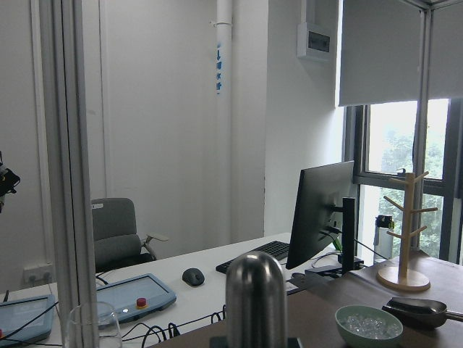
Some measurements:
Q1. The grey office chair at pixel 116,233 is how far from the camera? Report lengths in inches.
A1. It's 87.2 inches away.

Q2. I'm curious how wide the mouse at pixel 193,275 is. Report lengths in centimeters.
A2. 8.7 centimeters wide.

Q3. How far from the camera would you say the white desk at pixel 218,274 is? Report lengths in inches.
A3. I'd estimate 52.9 inches.

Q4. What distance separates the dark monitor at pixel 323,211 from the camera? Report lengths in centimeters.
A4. Around 116.9 centimeters.

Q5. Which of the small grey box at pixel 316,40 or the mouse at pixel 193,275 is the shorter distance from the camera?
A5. Closer: the mouse

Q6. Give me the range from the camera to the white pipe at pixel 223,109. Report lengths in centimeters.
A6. Maybe 277.5 centimeters.

